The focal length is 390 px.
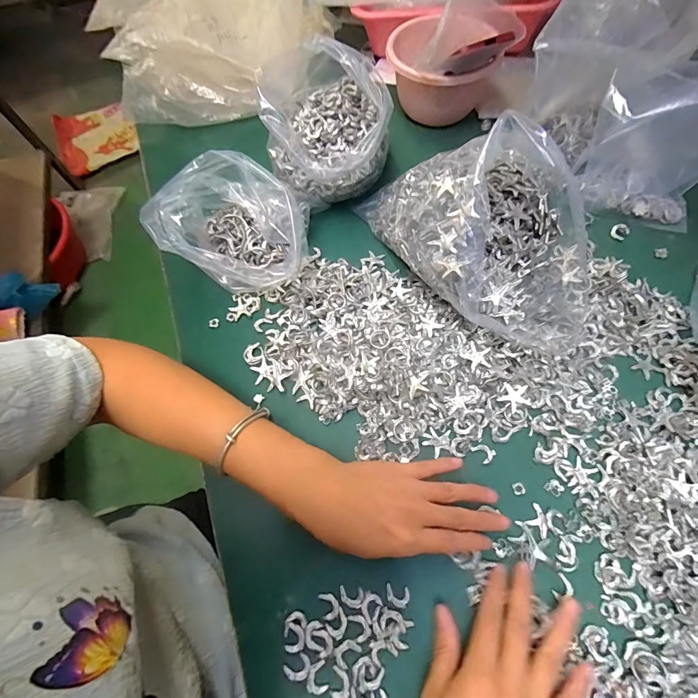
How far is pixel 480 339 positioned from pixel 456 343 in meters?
0.03

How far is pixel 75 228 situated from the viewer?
52.51 inches

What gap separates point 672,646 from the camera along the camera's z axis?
0.931 ft

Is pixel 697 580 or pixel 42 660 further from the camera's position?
pixel 697 580

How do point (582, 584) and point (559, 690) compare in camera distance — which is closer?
point (559, 690)

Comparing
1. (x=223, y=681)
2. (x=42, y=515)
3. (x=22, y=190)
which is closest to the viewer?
(x=42, y=515)

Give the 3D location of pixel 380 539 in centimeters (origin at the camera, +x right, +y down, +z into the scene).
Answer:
(2.4, 13.7, 28.7)

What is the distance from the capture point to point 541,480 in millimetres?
341

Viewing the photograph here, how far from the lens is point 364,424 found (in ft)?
1.22

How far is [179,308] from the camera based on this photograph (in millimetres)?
430

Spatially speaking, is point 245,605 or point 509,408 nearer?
point 245,605

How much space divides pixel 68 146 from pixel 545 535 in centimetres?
207.4

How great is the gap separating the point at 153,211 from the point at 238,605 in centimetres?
36.1

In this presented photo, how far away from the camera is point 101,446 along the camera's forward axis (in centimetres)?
115.1

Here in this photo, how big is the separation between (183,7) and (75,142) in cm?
130.8

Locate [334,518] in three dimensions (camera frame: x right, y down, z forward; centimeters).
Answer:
(-1.0, 12.3, 29.0)

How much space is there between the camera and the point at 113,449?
1.15 meters

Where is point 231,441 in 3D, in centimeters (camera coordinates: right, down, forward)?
(-8.9, 7.0, 30.2)

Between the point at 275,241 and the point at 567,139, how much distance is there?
37.7 centimetres

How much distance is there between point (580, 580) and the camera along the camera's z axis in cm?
30.8

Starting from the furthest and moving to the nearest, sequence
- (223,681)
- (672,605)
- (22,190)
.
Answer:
(22,190), (223,681), (672,605)

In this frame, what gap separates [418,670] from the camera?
29.3cm

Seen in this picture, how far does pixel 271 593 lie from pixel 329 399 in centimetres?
16.3
